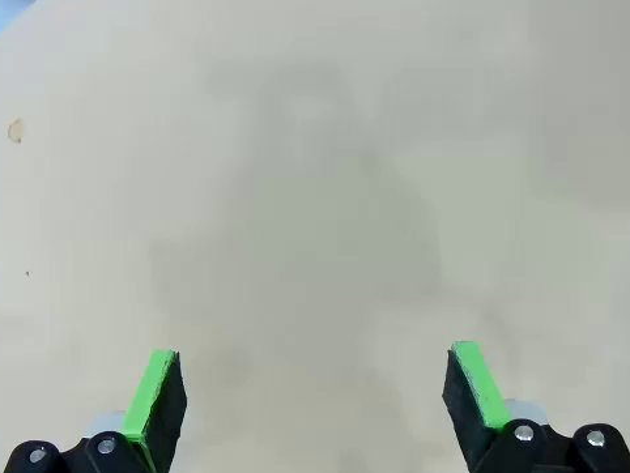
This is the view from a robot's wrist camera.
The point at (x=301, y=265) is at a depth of 26 centimeters.
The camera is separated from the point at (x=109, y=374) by 26 centimeters.
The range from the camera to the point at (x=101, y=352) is 26 centimeters.
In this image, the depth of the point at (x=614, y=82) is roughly 24 centimeters.
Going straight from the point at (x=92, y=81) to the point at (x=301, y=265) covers 19 centimeters.
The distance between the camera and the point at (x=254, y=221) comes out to 26 centimeters.
